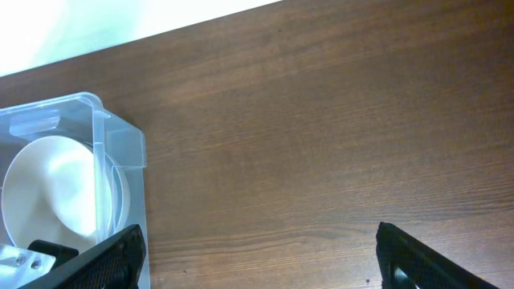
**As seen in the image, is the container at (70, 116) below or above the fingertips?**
In the image, the container at (70, 116) is above the fingertips.

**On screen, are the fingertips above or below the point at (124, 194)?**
The fingertips appear below the point at (124, 194) in the picture.

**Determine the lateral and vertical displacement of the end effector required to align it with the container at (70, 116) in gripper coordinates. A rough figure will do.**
Go 28 centimetres left and 5 centimetres down.

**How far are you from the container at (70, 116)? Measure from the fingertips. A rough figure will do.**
Distance is 41 centimetres.

